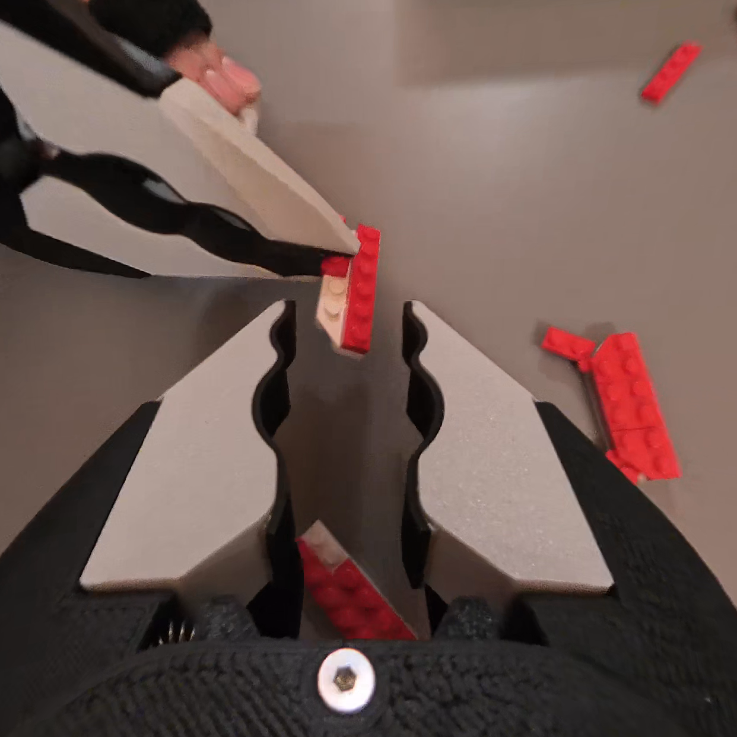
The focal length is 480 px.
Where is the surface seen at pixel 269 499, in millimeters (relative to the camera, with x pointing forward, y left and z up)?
(75, 16, -20)

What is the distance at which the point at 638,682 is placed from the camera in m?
0.056

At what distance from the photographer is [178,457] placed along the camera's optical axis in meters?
0.082

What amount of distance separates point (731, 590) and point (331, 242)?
0.512ft

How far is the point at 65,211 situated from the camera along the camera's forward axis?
0.140 m

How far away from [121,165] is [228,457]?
11.6 cm

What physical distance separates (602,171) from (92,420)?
22.9 centimetres

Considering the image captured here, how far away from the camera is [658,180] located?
0.191 metres

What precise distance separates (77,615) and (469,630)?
0.159 feet

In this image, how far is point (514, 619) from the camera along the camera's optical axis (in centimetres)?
6.7

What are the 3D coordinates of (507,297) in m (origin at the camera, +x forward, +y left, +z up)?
(0.184, -0.053, 0.027)

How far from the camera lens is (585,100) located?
0.677 feet

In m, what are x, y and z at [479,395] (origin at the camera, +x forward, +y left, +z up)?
(0.097, -0.022, -0.005)

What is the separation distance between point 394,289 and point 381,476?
7.3 cm

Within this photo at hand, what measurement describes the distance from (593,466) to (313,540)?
0.349ft

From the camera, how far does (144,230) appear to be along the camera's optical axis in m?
0.141

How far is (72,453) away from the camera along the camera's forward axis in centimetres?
18.6

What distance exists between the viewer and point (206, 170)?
0.394ft
